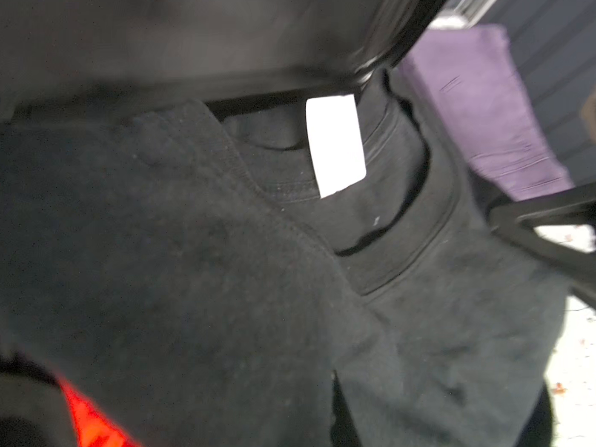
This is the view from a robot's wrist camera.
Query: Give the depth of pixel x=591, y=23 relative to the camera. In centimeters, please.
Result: 45.2 cm
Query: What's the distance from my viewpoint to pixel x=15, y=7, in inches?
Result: 5.3 in
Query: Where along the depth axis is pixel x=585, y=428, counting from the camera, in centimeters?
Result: 34.9 cm
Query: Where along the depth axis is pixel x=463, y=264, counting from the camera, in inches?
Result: 6.5 in
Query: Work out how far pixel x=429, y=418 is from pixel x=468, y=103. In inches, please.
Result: 17.8 in
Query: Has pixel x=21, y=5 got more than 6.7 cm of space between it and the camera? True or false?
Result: true
